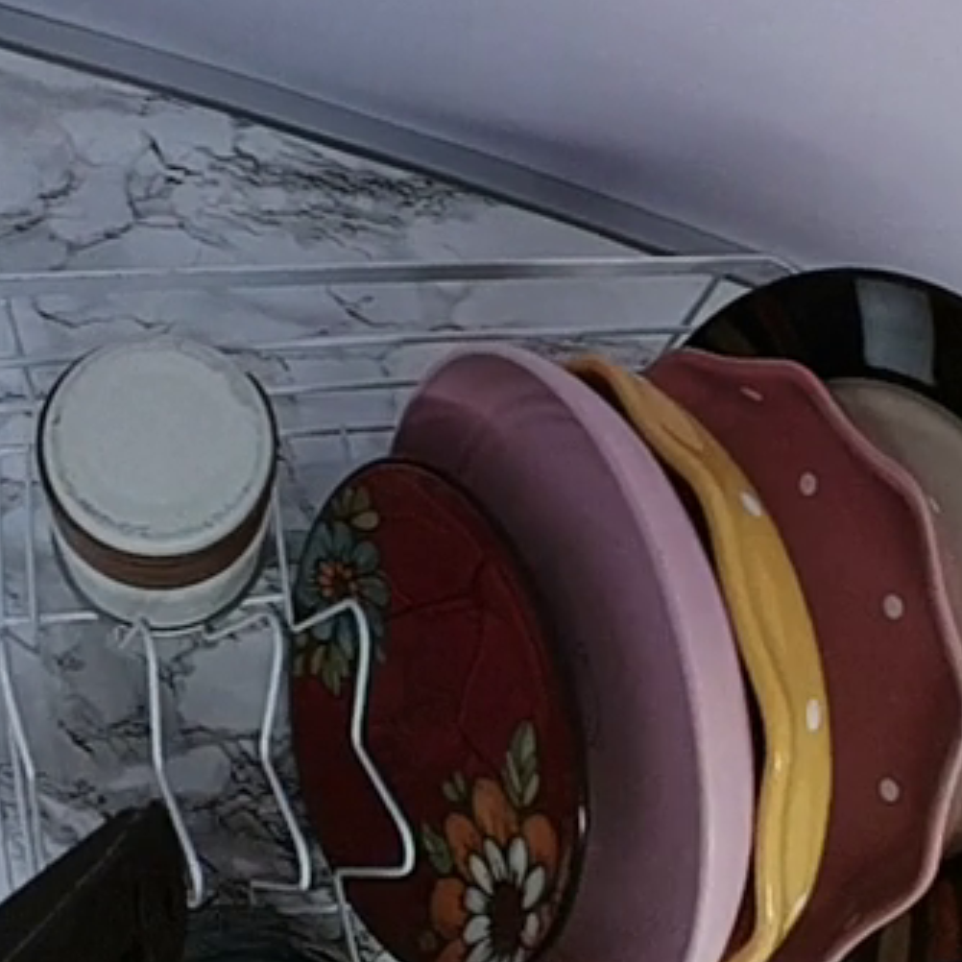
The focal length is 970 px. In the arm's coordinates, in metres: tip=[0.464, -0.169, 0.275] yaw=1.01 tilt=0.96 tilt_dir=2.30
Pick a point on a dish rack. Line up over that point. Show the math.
Dish rack: pixel (24, 730)
Where the gripper would land: (312, 846)
Offset right in the picture ≈ -0.106 m
Offset up in the picture ≈ 0.029 m
Picture right, in the arm's axes = (cos(yaw), sin(yaw)) = (cos(1.01), sin(1.01)) = (0.532, 0.847)
Picture up, in the arm's axes = (-sin(yaw), cos(yaw)) = (-0.847, 0.532)
Move = offset right · picture right + offset up · picture up = -0.106 · (0.532, 0.847) + 0.029 · (-0.847, 0.532) = (-0.081, -0.074) m
Goal = tip + move = (0.464, -0.169) + (-0.081, -0.074) = (0.383, -0.243) m
Distance to move = √((-0.081)² + (-0.074)²) = 0.110 m
Already lined up (within 0.02 m)? 0.110 ≥ 0.02, so no
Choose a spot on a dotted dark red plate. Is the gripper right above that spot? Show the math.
Dotted dark red plate: pixel (473, 724)
Where the gripper would land: (312, 846)
Offset right in the picture ≈ 0.033 m
Offset up in the picture ≈ 0.037 m
Picture right, in the arm's axes = (cos(yaw), sin(yaw)) = (cos(1.01), sin(1.01)) = (0.532, 0.847)
Picture up, in the arm's axes = (-sin(yaw), cos(yaw)) = (-0.847, 0.532)
Move = offset right · picture right + offset up · picture up = 0.033 · (0.532, 0.847) + 0.037 · (-0.847, 0.532) = (-0.014, 0.048) m
Goal = tip + move = (0.464, -0.169) + (-0.014, 0.048) = (0.450, -0.121) m
Distance to move = √((-0.014)² + 0.048²) = 0.050 m
Lined up (within 0.02 m)? 0.050 ≥ 0.02, so no
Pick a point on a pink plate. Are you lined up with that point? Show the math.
Pink plate: pixel (851, 514)
Where the gripper would land: (312, 846)
Offset right in the picture ≈ 0.110 m
Offset up in the picture ≈ 0.082 m
Picture right, in the arm's axes = (cos(yaw), sin(yaw)) = (cos(1.01), sin(1.01)) = (0.532, 0.847)
Picture up, in the arm's axes = (-sin(yaw), cos(yaw)) = (-0.847, 0.532)
Move = offset right · picture right + offset up · picture up = 0.110 · (0.532, 0.847) + 0.082 · (-0.847, 0.532) = (-0.011, 0.137) m
Goal = tip + move = (0.464, -0.169) + (-0.011, 0.137) = (0.453, -0.032) m
Distance to move = √((-0.011)² + 0.137²) = 0.137 m
Lined up (within 0.02 m)? 0.137 ≥ 0.02, so no
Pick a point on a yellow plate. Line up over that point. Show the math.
Yellow plate: pixel (767, 609)
Where the gripper would land: (312, 846)
Offset right in the picture ≈ 0.068 m
Offset up in the picture ≈ 0.050 m
Picture right, in the arm's axes = (cos(yaw), sin(yaw)) = (cos(1.01), sin(1.01)) = (0.532, 0.847)
Picture up, in the arm's axes = (-sin(yaw), cos(yaw)) = (-0.847, 0.532)
Move = offset right · picture right + offset up · picture up = 0.068 · (0.532, 0.847) + 0.050 · (-0.847, 0.532) = (-0.006, 0.084) m
Goal = tip + move = (0.464, -0.169) + (-0.006, 0.084) = (0.458, -0.085) m
Distance to move = √((-0.006)² + 0.084²) = 0.084 m
Already lined up (within 0.02 m)? 0.084 ≥ 0.02, so no
